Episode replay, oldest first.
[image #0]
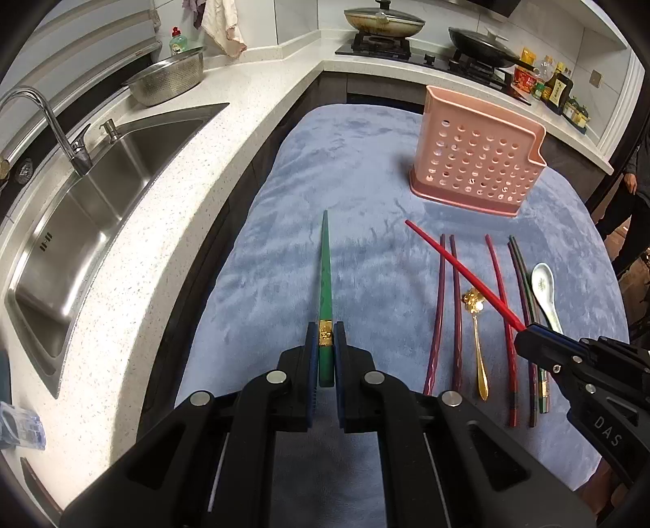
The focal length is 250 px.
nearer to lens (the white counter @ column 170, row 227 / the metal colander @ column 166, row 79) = the white counter
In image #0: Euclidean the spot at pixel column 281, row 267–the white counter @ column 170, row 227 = 5.3in
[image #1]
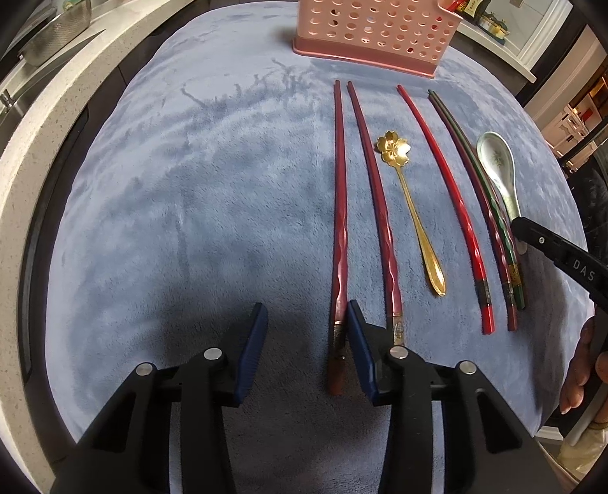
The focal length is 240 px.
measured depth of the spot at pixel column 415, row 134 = 6.8in
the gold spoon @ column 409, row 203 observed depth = 5.8in
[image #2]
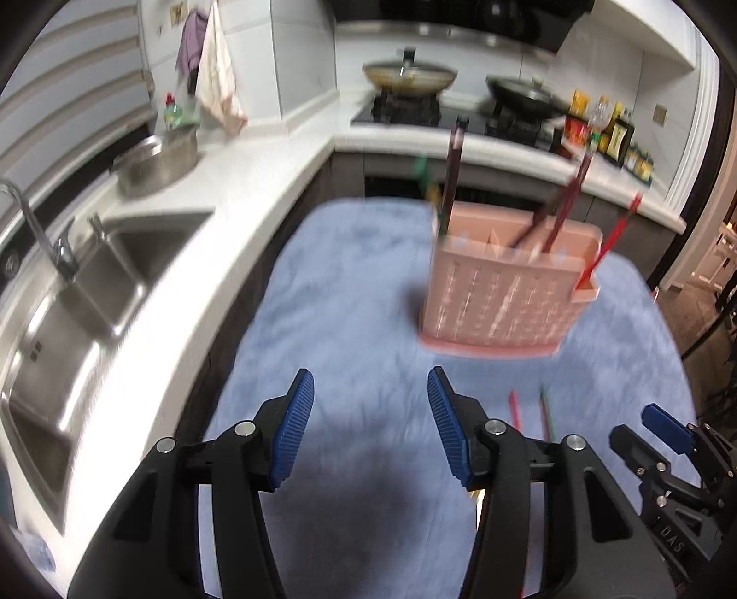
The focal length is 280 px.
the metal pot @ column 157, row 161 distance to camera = 17.8in
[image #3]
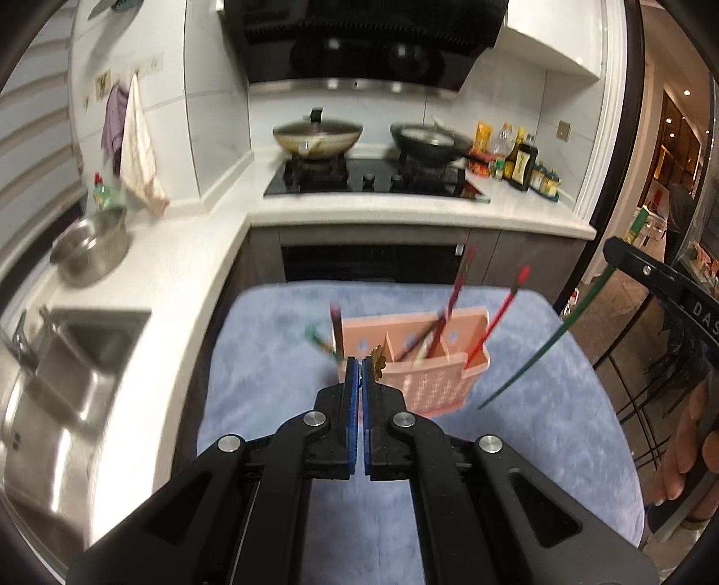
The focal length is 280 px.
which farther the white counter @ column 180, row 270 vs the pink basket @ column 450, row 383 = the white counter
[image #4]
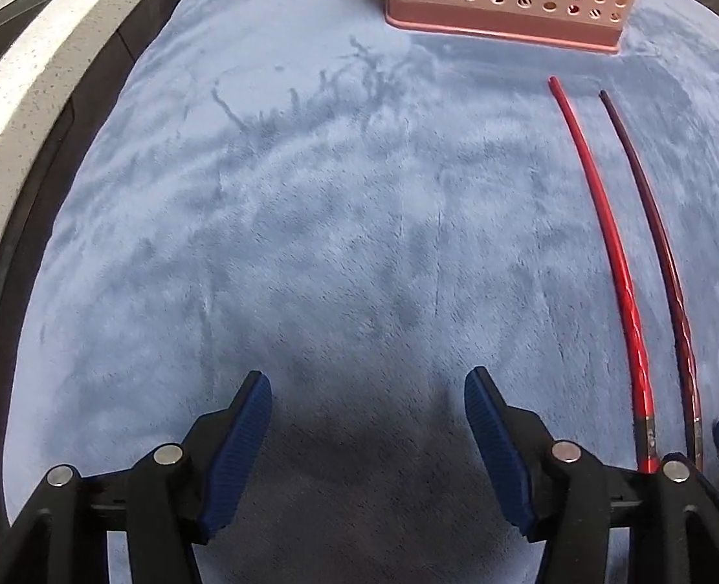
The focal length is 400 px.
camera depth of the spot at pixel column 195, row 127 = 8.1in
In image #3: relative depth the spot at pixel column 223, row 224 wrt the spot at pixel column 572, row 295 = -23.2in
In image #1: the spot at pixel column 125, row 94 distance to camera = 6.9in
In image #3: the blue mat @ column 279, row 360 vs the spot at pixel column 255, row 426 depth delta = 3.4in
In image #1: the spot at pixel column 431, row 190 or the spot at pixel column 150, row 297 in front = the spot at pixel column 150, row 297
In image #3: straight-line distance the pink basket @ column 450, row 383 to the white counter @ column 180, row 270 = 21.8in
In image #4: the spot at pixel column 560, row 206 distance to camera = 6.9in
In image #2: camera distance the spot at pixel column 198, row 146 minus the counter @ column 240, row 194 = 9.4in
